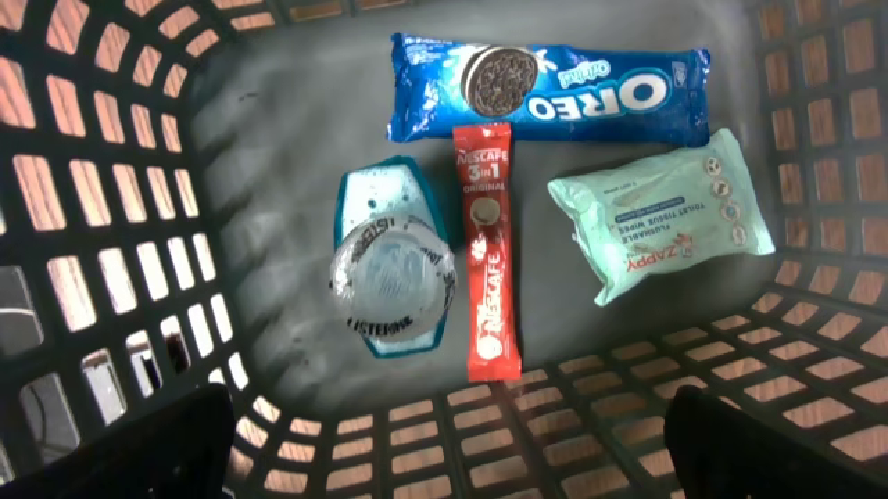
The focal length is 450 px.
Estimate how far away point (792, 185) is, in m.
0.288
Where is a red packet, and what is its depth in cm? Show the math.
Location: (482, 140)
Edge pixels: (481, 125), (493, 380)
Size in pixels = √((493 - 481)² + (380 - 125)²) = 255 px
Actual size ≈ 15.3 cm
Distance = focal length × actual size / size in pixels = 450 × 15.3 / 255 = 27.0 cm
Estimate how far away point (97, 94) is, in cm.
18.3
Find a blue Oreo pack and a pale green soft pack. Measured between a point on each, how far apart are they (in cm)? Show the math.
Blue Oreo pack: at (572, 94), depth ≈ 26.3 cm
Pale green soft pack: at (663, 214), depth ≈ 27.3 cm
Gap in the image plane ≈ 9.0 cm
Depth gap = 27.3 - 26.3 = 1.0 cm
Straight-line distance = √(gap in the image plane² + depth gap²) = √(9.0² + 1.0²) = 9.1 cm
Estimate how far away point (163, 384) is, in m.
0.188
